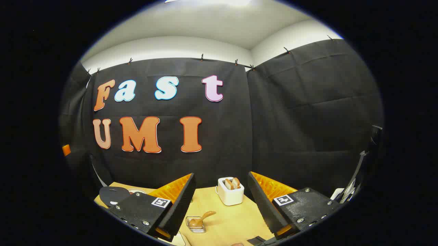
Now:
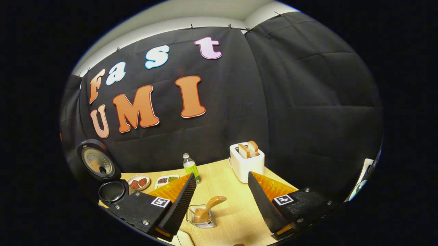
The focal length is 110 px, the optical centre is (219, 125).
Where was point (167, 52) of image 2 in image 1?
[176, 86]
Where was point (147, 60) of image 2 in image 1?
[157, 89]
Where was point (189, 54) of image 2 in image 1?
[195, 92]
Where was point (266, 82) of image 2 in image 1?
[256, 127]
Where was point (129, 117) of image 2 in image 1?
[133, 140]
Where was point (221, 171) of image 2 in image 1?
[209, 195]
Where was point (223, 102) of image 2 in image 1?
[217, 142]
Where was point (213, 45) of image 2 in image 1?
[217, 86]
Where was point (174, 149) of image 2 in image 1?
[170, 174]
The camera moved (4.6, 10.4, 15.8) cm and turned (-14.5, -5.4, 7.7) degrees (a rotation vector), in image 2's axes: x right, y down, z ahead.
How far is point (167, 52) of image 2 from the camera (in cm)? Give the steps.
Match in image 1: (176, 86)
Lens distortion: too large to triangulate
Depth ≈ 55.2 cm
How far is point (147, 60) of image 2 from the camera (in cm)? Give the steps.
Match in image 1: (157, 89)
Lens distortion: too large to triangulate
Depth ≈ 52.2 cm
